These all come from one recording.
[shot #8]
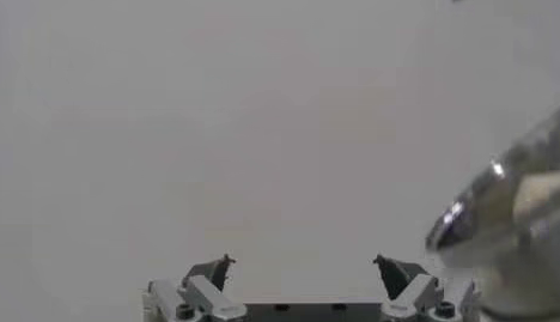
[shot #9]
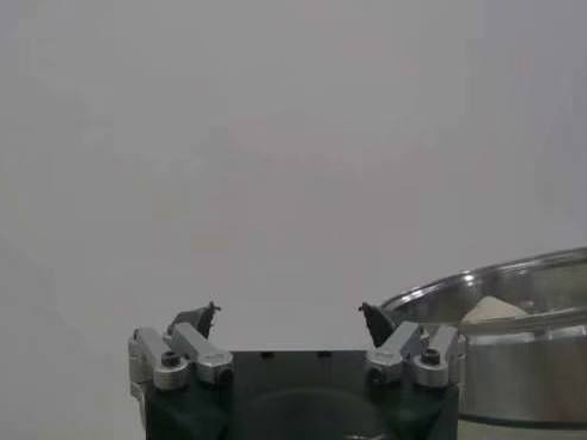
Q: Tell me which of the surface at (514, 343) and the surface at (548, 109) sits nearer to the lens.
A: surface at (514, 343)
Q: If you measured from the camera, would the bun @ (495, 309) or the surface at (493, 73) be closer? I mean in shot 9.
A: bun @ (495, 309)
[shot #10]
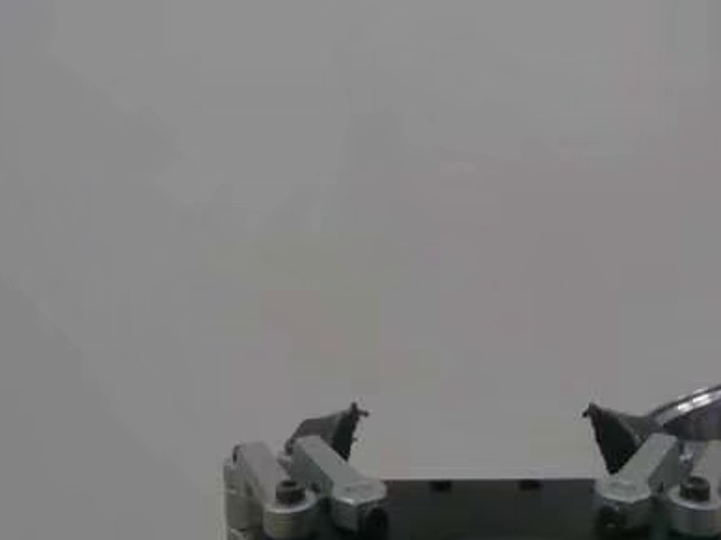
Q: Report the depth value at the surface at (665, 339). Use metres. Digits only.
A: 0.613
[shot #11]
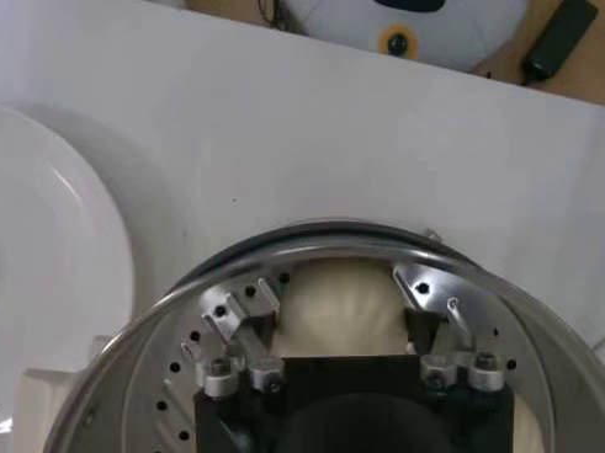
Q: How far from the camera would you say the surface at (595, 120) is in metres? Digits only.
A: 0.363
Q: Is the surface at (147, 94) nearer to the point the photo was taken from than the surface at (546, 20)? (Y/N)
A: Y
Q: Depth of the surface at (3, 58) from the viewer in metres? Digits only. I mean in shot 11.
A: 0.391
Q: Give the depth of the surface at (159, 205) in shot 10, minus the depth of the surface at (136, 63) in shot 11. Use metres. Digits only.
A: 0.276
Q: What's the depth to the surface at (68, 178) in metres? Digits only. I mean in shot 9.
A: 0.592
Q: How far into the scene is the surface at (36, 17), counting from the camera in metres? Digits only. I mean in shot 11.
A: 0.386
